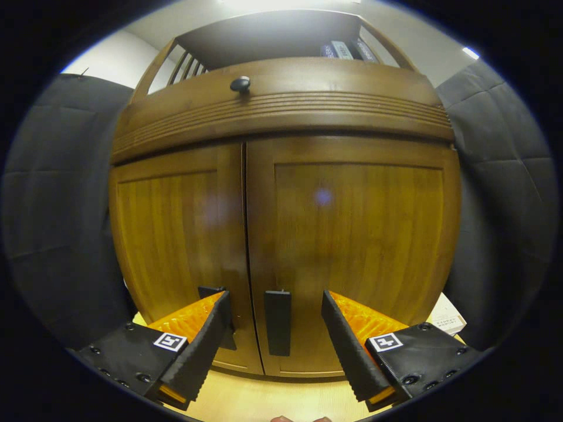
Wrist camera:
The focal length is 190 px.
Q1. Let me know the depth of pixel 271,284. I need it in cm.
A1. 22.3 cm

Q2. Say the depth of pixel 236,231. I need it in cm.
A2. 22.2 cm

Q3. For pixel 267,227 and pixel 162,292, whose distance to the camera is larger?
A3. Pixel 162,292

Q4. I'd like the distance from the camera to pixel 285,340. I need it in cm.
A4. 20.5 cm

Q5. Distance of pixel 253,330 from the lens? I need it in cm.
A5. 23.6 cm

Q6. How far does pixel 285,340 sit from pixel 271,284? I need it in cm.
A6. 10.4 cm

